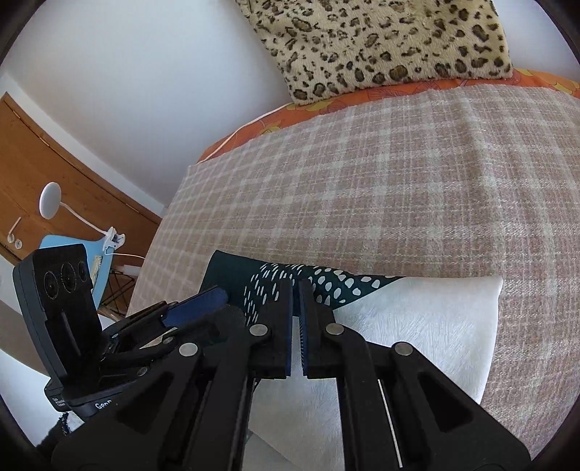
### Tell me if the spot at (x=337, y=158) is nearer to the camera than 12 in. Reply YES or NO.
YES

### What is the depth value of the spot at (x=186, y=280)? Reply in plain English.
That's 11.7 in.

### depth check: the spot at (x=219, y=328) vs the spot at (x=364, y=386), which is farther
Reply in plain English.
It's the spot at (x=219, y=328).

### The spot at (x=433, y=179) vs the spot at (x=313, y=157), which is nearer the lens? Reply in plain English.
I'd say the spot at (x=433, y=179).

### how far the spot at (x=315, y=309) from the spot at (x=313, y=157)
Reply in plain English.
Roughly 7.6 in in a straight line.

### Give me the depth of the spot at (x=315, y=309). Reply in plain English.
That's 3.7 in.

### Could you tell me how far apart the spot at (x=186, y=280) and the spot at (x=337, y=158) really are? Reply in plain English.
Straight line: 10.4 in.

